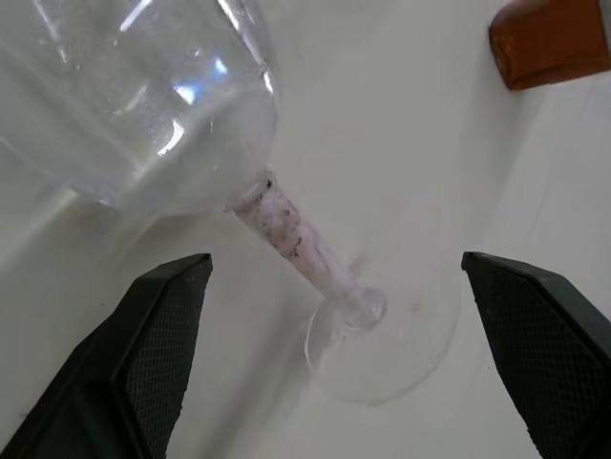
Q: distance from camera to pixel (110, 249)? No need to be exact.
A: approx. 13 cm
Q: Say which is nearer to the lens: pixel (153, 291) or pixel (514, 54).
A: pixel (153, 291)
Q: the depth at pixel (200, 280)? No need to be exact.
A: approx. 9 cm
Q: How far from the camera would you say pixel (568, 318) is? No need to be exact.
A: approx. 6 cm
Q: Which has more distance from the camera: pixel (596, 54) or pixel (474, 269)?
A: pixel (596, 54)
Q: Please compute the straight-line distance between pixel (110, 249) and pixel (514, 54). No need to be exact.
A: approx. 27 cm
